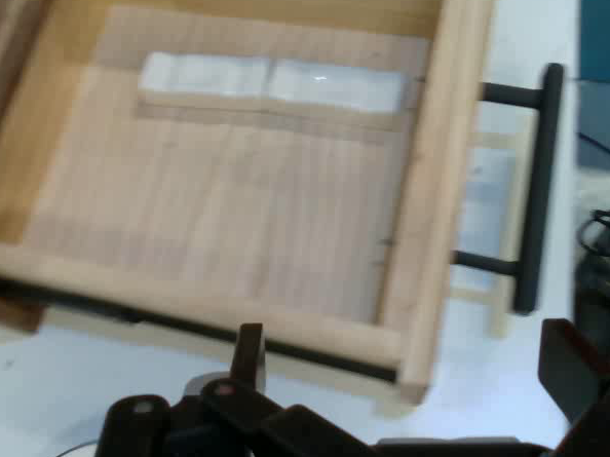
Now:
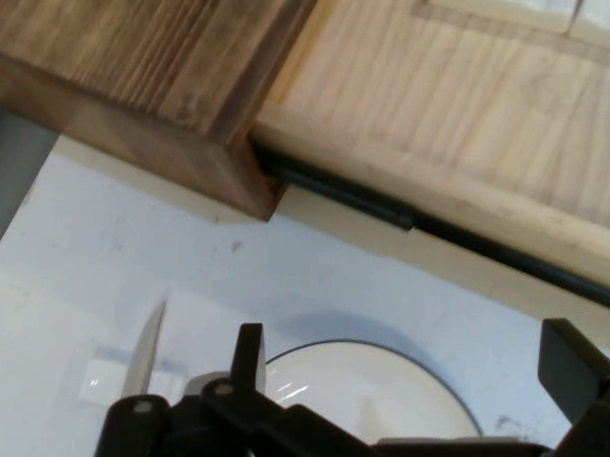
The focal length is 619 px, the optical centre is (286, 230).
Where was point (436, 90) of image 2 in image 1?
[163, 183]
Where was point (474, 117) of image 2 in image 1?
[197, 201]
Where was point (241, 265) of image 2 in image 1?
[13, 382]
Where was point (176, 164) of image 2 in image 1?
out of view
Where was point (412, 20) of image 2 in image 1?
[135, 121]
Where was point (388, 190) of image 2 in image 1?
[93, 297]
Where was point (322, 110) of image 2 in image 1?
[65, 220]
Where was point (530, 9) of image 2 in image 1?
[226, 97]
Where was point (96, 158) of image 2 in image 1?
out of view
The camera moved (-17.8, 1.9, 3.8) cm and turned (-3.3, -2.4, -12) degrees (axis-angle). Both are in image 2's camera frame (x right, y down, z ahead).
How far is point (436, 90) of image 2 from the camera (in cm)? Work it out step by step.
Match in image 1: (163, 183)
Lens distortion: small
With the camera's turn undone = (163, 183) rotated by (3.3, 2.4, 12) degrees = (205, 126)
Disparity in x = 205 − 436 = -231 px
Pixels from centre = 205 − 286 = -81 px
Depth = (focal length × move right − pixels from centre × move ahead) ÷ disparity = (619 × (-17.8) − (-81) × 3.8) ÷ (-231) = (-11018.2 − (-307.8)) ÷ (-231) = -10710.4 ÷ (-231) = 46.4 cm
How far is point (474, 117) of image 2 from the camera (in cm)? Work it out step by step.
Match in image 1: (197, 201)
Lens distortion: small
With the camera's turn undone = (197, 201) rotated by (3.3, 2.4, 12) degrees = (234, 150)
Disparity in x = 234 − 474 = -240 px
Pixels from centre = 234 − 286 = -52 px
Depth = (focal length × move right − pixels from centre × move ahead) ÷ disparity = (619 × (-17.8) − (-52) × 3.8) ÷ (-240) = (-11018.2 − (-197.6)) ÷ (-240) = -10820.6 ÷ (-240) = 45.1 cm
